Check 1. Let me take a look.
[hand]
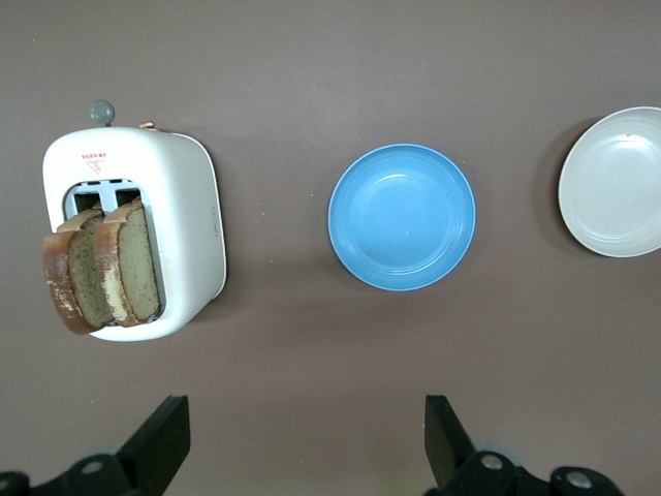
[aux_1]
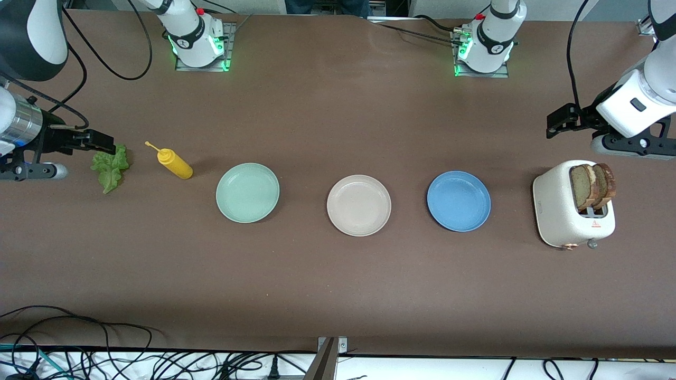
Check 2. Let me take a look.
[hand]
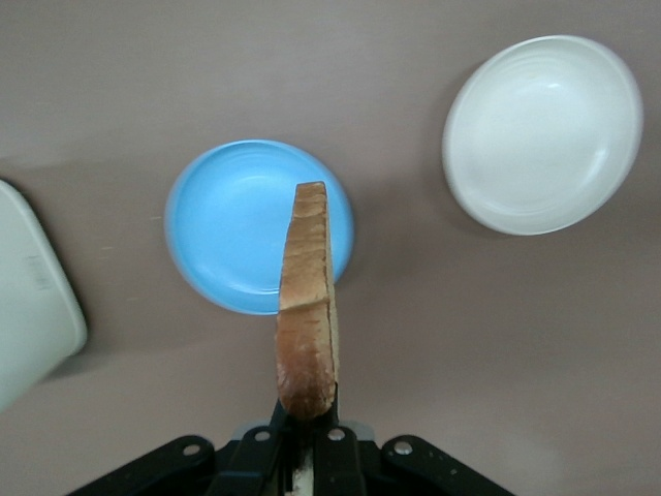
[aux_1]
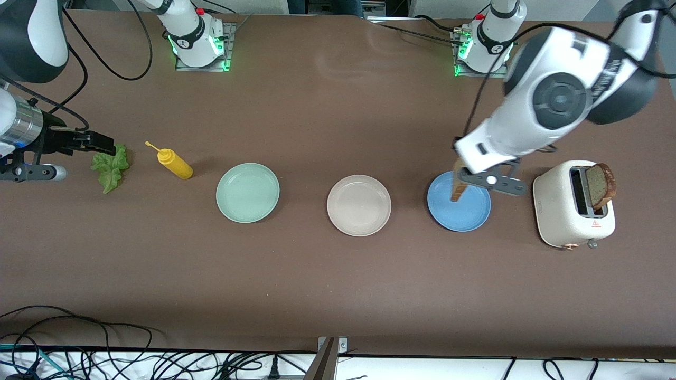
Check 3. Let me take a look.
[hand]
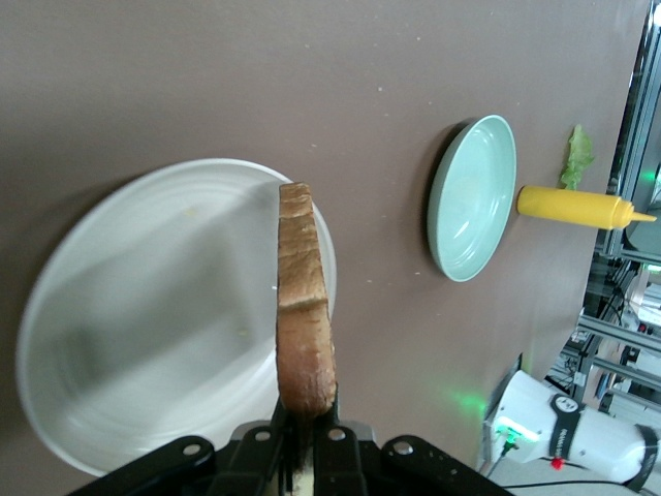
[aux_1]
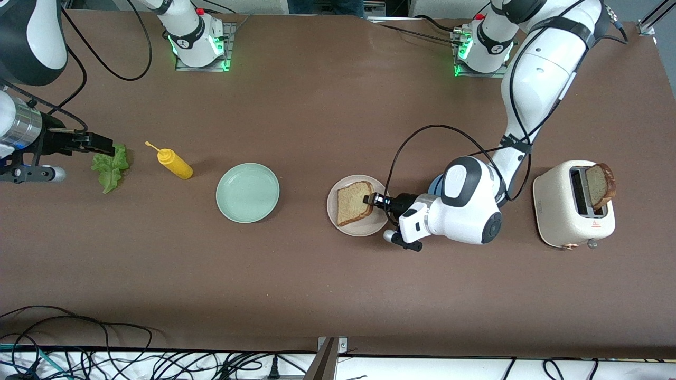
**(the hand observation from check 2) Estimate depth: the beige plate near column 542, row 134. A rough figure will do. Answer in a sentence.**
It's about 43 centimetres away.

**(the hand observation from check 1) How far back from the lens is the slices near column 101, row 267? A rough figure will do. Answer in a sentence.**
I'd say 34 centimetres.

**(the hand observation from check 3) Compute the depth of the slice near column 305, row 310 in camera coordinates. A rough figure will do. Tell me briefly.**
Estimated at 14 centimetres.

